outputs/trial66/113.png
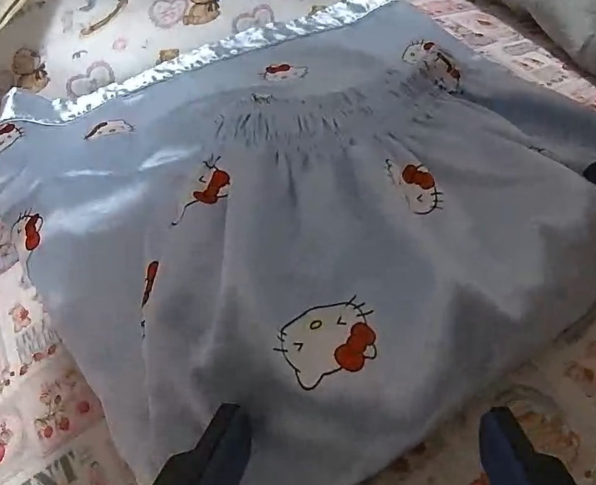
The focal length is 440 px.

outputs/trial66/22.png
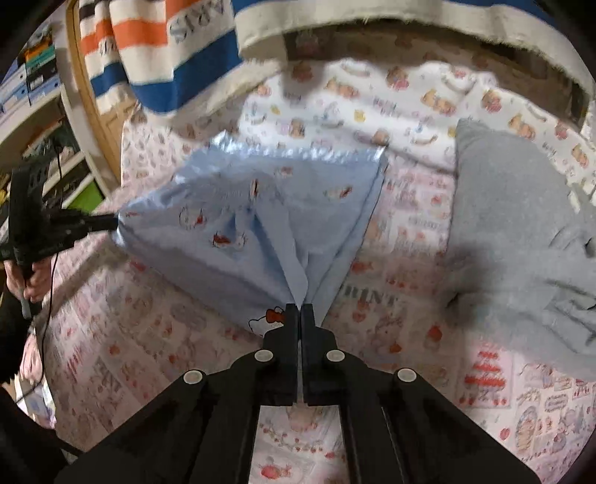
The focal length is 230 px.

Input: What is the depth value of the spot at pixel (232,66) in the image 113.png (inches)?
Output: 10.5 in.
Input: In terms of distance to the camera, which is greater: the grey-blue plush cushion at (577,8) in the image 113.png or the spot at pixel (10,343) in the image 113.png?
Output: The grey-blue plush cushion at (577,8) in the image 113.png.
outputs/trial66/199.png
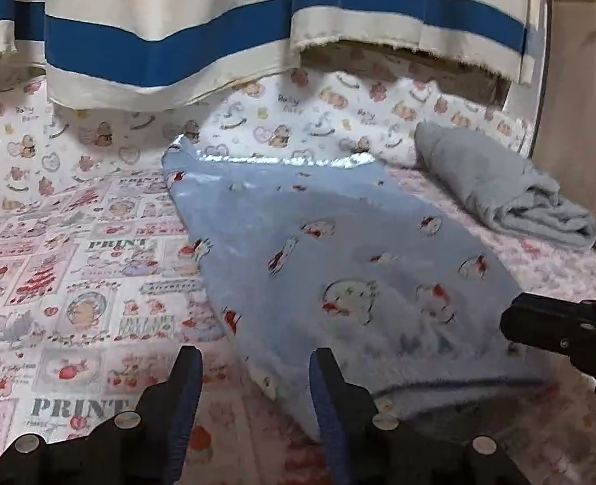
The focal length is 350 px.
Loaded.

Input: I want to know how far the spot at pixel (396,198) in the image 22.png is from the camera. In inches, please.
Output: 9.1 in.
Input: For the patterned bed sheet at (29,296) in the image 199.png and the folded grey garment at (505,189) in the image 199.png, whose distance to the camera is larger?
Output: The folded grey garment.
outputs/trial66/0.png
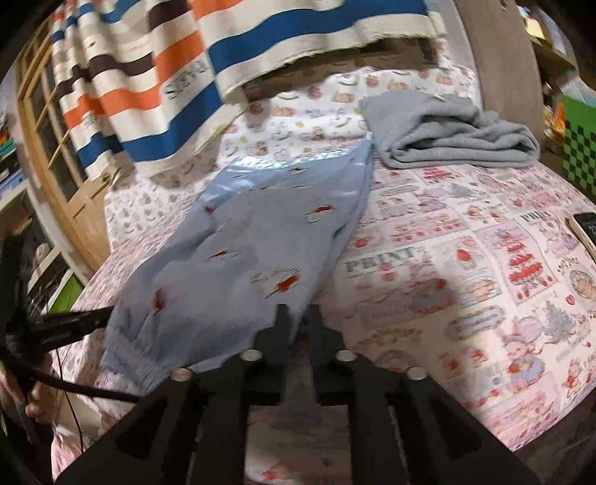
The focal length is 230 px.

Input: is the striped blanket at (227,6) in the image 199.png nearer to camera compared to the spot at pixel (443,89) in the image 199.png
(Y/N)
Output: Y.
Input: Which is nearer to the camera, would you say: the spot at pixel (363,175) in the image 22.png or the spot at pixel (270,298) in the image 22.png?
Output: The spot at pixel (270,298) in the image 22.png.
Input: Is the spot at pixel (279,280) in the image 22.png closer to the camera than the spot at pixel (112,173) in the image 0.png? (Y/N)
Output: Y.
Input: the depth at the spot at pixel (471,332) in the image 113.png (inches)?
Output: 4.5 in.
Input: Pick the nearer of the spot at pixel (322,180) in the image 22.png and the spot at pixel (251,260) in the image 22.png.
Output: The spot at pixel (251,260) in the image 22.png.
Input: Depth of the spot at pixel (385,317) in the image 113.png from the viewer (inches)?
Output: 4.6 in.
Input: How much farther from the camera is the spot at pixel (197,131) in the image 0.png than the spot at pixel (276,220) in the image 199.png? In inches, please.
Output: 4.6 in.
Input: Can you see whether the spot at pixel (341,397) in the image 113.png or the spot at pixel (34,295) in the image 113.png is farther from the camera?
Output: The spot at pixel (34,295) in the image 113.png.
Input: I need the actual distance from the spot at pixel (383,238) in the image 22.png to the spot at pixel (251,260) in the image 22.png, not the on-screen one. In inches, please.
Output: 4.6 in.
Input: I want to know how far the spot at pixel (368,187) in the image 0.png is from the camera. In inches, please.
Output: 9.5 in.
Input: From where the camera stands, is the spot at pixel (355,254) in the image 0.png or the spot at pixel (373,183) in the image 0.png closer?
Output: The spot at pixel (355,254) in the image 0.png.
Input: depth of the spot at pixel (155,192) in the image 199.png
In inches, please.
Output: 14.3 in.
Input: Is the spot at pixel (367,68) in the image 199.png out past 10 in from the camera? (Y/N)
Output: Y.
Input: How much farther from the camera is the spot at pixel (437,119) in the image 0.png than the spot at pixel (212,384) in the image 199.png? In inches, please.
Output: 2.5 in.
